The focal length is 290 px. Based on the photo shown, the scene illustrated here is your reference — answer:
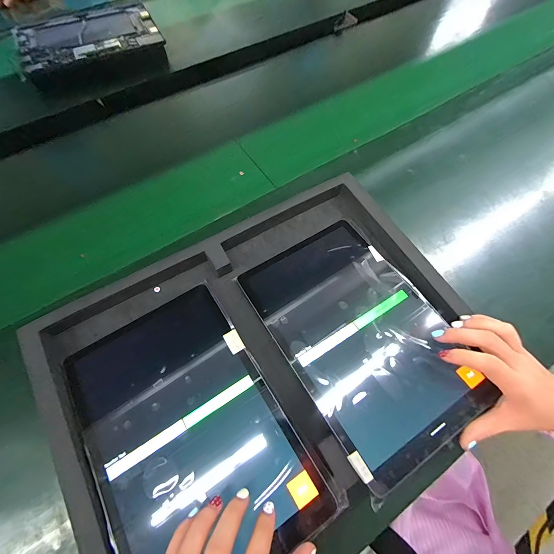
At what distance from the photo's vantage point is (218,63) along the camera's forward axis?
558 millimetres

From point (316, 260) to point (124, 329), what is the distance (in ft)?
0.772

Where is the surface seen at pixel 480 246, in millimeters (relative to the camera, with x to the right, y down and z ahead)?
(288, -43, 407)

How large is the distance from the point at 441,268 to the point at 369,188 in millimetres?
156

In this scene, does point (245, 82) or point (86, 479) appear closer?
point (86, 479)

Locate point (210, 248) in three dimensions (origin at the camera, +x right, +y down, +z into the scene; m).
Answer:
(-0.079, -0.033, 0.339)

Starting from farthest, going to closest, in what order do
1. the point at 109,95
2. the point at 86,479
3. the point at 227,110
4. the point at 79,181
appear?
1. the point at 227,110
2. the point at 109,95
3. the point at 79,181
4. the point at 86,479

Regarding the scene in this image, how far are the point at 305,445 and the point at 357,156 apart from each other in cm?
41.1

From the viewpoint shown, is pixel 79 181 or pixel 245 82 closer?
pixel 79 181

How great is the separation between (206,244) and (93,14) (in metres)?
0.596

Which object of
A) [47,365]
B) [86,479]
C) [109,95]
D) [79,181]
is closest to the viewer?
[86,479]

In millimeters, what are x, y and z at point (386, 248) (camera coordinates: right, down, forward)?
(142, -36, 372)

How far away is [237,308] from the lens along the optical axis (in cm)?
32.6

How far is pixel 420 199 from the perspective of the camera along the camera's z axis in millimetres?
440

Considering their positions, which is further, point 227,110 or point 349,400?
point 227,110

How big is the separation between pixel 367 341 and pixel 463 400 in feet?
0.332

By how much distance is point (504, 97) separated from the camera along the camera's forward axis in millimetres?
524

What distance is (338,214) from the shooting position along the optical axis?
1.289ft

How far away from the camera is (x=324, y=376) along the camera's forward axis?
0.290 meters

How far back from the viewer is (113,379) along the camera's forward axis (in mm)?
290

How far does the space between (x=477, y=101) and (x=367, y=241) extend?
15.81 inches

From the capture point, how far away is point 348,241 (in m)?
0.365

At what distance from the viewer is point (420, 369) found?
0.290 m
